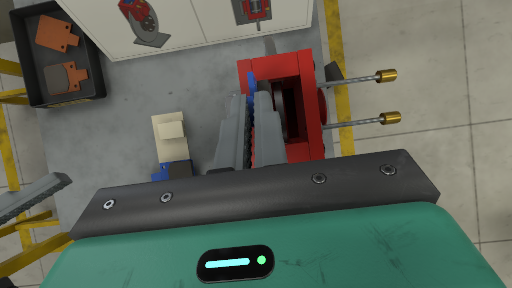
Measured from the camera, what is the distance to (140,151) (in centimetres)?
50.8

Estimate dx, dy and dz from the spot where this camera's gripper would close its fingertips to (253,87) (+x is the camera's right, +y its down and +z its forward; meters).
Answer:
(0.000, -0.015, 0.010)

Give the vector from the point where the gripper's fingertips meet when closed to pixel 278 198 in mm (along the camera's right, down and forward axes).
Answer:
(9, 44, -94)

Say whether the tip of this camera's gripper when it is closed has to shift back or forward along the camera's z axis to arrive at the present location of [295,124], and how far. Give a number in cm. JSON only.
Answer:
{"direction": "forward", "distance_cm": 13.3}

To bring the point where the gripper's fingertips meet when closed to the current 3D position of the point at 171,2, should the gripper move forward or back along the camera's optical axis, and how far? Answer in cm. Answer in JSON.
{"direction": "forward", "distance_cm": 22.8}

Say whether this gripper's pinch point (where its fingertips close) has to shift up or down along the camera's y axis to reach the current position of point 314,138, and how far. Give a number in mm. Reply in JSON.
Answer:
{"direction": "down", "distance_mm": 22}

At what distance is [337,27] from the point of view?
3.825 feet

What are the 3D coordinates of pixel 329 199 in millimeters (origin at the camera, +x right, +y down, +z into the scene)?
(21, 16, 66)

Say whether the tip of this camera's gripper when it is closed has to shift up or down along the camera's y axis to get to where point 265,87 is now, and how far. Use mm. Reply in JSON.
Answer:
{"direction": "up", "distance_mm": 20}

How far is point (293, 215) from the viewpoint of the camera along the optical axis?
6.5 centimetres

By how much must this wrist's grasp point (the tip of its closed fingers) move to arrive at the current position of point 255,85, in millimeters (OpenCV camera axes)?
(2, -19, 21)

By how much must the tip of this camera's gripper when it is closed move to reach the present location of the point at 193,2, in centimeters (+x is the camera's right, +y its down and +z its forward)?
(-10.4, -21.4, 23.1)

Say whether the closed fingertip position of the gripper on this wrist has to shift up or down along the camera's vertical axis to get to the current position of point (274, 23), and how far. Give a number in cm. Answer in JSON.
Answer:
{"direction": "up", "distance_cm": 20.4}

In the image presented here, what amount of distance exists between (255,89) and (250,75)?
1.1cm

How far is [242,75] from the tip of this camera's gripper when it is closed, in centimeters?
7.2

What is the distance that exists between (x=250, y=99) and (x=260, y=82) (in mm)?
53

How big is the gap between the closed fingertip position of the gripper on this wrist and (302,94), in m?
0.078

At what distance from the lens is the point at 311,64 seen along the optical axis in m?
0.217

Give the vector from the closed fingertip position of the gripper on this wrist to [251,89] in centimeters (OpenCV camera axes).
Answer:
(-0.1, -1.4, 1.0)
